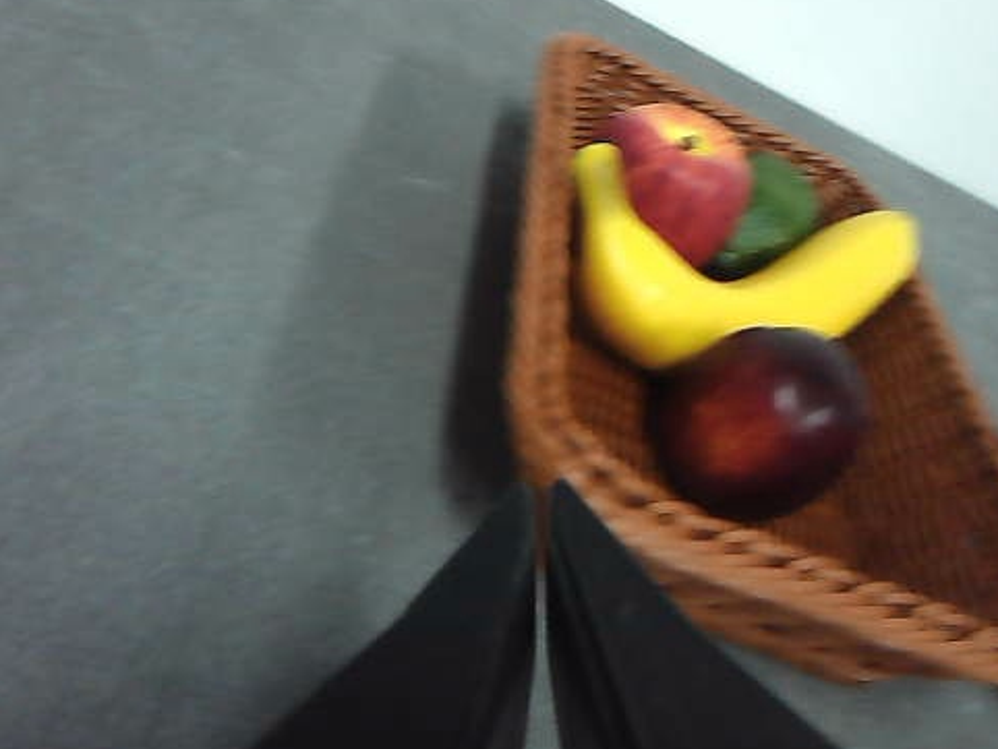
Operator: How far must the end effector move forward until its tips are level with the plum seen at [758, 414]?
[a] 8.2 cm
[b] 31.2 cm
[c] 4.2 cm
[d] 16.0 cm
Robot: [d] 16.0 cm
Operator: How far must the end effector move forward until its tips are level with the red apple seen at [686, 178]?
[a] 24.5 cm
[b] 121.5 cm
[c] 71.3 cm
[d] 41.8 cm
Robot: [a] 24.5 cm
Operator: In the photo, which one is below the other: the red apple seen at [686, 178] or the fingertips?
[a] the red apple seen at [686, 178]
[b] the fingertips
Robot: [b] the fingertips
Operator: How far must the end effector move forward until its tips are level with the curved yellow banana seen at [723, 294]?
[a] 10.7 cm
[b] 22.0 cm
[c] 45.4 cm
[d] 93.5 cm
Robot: [b] 22.0 cm
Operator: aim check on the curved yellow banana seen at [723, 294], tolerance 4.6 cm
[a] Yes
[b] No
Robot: [b] No
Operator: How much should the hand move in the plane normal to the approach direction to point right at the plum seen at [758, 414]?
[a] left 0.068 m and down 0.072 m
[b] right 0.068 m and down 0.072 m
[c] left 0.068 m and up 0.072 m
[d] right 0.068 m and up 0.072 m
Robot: [b] right 0.068 m and down 0.072 m
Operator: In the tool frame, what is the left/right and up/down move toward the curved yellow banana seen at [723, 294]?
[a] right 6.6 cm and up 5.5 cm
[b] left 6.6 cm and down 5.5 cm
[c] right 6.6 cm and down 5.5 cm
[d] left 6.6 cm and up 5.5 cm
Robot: [c] right 6.6 cm and down 5.5 cm
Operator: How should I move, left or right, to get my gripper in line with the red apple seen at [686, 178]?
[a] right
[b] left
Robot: [a] right
